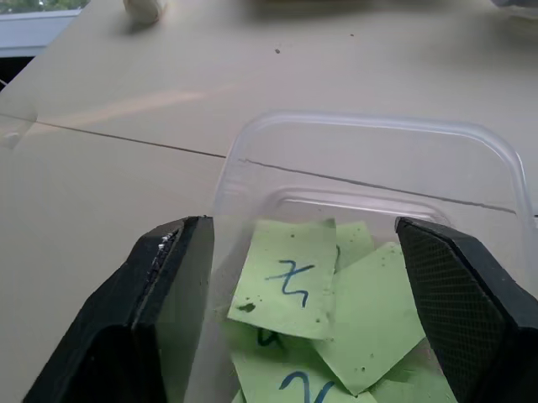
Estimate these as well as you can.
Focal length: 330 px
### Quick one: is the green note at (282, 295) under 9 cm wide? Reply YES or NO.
YES

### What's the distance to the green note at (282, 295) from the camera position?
The green note at (282, 295) sits about 6.0 in away.

